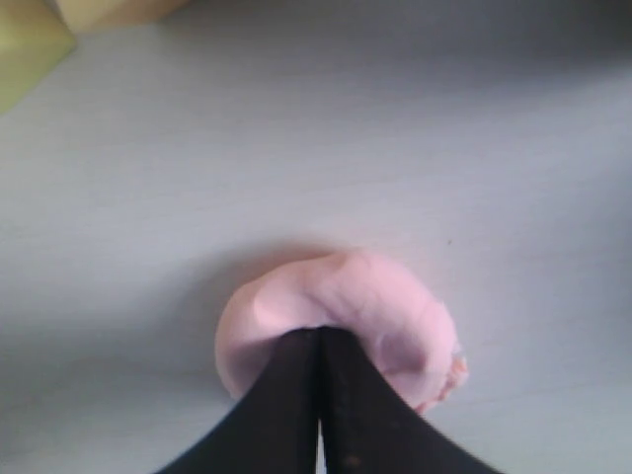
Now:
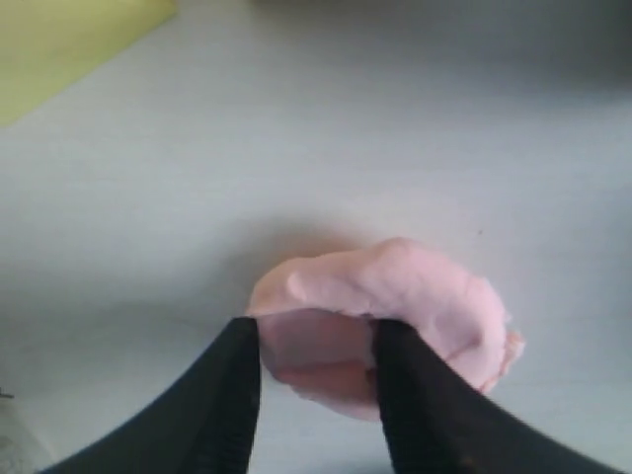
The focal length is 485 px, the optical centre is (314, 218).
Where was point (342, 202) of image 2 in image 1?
[273, 220]
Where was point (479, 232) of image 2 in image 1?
[449, 235]
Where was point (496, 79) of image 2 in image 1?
[445, 38]
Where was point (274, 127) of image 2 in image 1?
[168, 137]
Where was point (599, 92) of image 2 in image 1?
[583, 38]
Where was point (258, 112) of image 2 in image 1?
[143, 119]
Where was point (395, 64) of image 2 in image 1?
[310, 34]
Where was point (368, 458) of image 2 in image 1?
out of view
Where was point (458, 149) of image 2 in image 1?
[409, 136]
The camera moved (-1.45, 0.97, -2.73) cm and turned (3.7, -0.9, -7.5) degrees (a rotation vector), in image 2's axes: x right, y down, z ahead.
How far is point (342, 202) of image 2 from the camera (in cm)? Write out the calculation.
Match in image 1: (273, 220)
Lens distortion: small
Without the rotation = (273, 220) rotated by (-3.7, 0.9, 7.5) degrees = (279, 246)
Disparity in x = 279 − 342 = -63 px
Pixels from centre = 279 − 314 = -35 px
Depth = (focal length × move right − pixels from centre × move ahead) / disparity = (485 × (-1.45) − (-35) × (-2.73)) / (-63) = (-703.25 − 95.55) / (-63) = -798.8 / (-63) = 12.7 cm
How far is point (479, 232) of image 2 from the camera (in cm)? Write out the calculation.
Match in image 1: (449, 235)
Lens distortion: small
Without the rotation = (449, 235) rotated by (-3.7, 0.9, 7.5) degrees = (453, 285)
Disparity in y = 285 − 232 = 53 px
Pixels from centre = 285 − 218 = 67 px
Depth = (focal length × move down − pixels from centre × move ahead) / disparity = (485 × 0.97 − 67 × (-2.73)) / 53 = (470.45 − (-182.91)) / 53 = 653.36 / 53 = 12.3 cm
